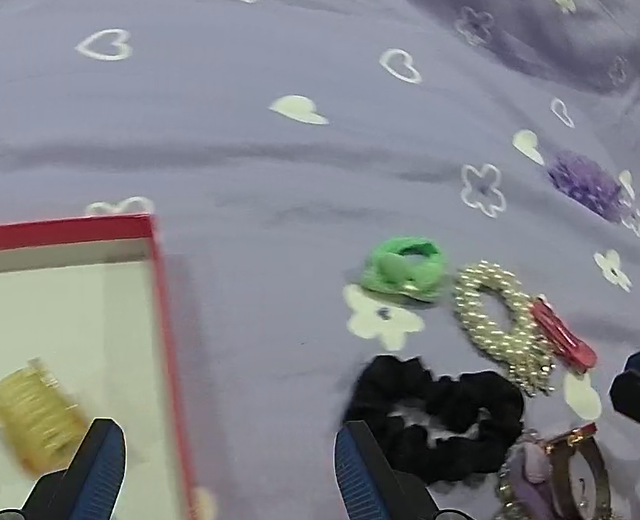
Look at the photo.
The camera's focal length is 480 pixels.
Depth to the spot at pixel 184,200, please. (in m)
Roughly 0.25m.
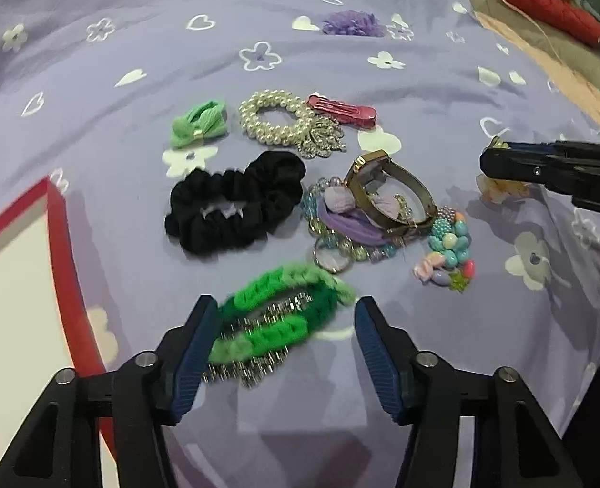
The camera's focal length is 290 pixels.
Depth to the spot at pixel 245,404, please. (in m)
Roughly 0.12m.
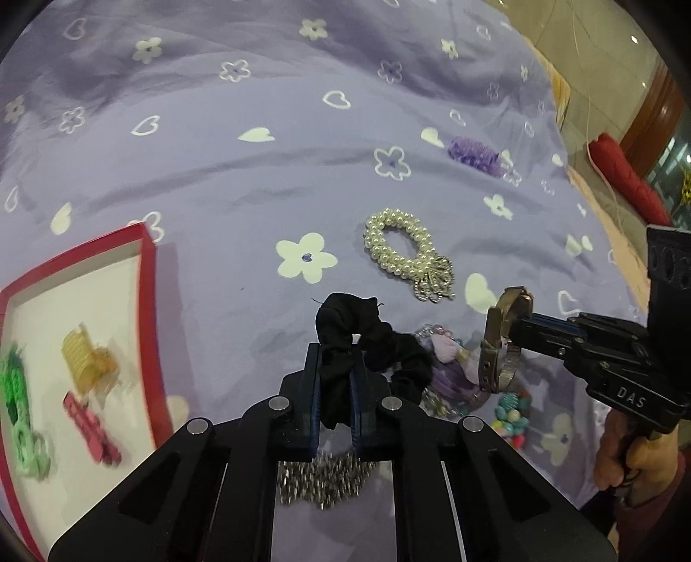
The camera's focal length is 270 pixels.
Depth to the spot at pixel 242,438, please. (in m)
Roughly 0.06m.
